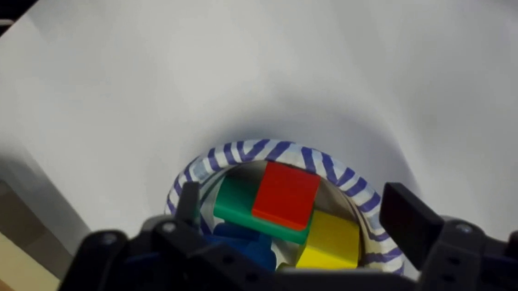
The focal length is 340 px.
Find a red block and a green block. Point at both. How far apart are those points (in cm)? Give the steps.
Red block: pixel (285, 196), depth: about 19.2 cm
Green block: pixel (236, 195), depth: about 21.7 cm
Difference in the image plane: about 2.7 cm
Depth difference = 21.7 - 19.2 = 2.5 cm
Straight-line distance = sqrt(difference in the image plane^2 + depth difference^2) = sqrt(2.7^2 + 2.5^2) = 3.7 cm
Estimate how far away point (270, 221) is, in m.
0.202
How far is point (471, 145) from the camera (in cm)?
18.9
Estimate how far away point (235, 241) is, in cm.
22.0
